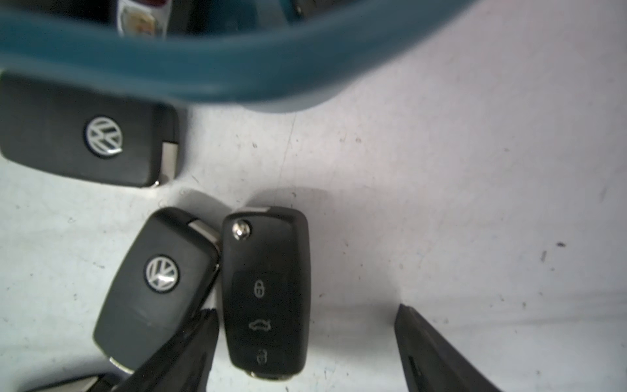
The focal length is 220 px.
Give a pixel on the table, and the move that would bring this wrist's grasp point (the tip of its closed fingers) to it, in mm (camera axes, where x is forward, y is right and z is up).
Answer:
(474,203), offset (-3, 70, 48)

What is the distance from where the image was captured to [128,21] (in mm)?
72

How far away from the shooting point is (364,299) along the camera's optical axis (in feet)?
0.322

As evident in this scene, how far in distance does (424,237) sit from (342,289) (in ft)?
0.135

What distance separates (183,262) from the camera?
0.269 ft

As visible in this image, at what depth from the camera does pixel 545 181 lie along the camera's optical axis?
0.299 feet

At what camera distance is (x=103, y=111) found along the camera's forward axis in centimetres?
7.7

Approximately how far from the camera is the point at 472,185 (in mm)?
92

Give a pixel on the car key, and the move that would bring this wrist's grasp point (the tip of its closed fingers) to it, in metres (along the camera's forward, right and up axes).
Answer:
(266, 291), offset (-0.016, -0.015, 0.019)

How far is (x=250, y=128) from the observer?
91 mm

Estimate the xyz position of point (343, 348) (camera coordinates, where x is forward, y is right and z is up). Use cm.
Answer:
(10.1, 1.6, -6.5)

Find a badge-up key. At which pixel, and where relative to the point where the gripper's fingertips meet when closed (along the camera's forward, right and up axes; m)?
(156,288), offset (-0.012, -0.058, 0.018)

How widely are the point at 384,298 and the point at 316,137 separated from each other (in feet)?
0.237

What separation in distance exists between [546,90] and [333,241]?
10.2 centimetres

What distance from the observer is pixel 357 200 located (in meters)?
0.094

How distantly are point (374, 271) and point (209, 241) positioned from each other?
0.070m

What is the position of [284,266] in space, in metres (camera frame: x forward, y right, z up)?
(0.078, -0.008, -0.023)
